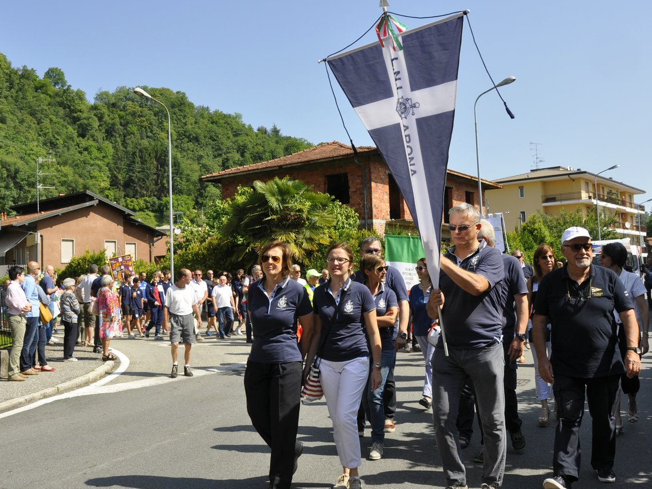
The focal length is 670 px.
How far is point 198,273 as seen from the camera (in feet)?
60.9

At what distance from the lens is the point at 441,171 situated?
4768 mm

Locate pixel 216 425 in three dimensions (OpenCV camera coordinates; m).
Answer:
(-1.21, 2.00, 7.43)

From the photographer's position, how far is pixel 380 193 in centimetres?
3592

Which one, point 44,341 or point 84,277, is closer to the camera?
point 44,341

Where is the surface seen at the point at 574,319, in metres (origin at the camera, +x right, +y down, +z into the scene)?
(1.84, 0.55, 4.98)

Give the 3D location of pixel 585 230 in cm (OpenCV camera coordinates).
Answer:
(205, -11, 532)

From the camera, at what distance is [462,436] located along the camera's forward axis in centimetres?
624

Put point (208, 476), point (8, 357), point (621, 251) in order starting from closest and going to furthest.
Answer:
1. point (208, 476)
2. point (621, 251)
3. point (8, 357)

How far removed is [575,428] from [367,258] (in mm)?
2482

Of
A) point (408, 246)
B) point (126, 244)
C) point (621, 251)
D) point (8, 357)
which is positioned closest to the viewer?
point (621, 251)

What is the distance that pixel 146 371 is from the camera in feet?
40.0

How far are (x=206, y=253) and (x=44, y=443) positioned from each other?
2443cm

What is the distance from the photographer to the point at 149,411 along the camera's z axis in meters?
8.44

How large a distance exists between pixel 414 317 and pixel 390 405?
1.42 m

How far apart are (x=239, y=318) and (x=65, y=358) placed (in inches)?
324

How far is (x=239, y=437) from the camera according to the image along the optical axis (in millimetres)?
6866

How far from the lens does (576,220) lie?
62.4 m

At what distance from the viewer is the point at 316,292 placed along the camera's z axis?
529 centimetres

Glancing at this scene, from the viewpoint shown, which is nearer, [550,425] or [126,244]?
[550,425]

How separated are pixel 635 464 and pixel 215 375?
7636 millimetres

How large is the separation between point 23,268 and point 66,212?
32626mm

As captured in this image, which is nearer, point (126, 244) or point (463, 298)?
point (463, 298)
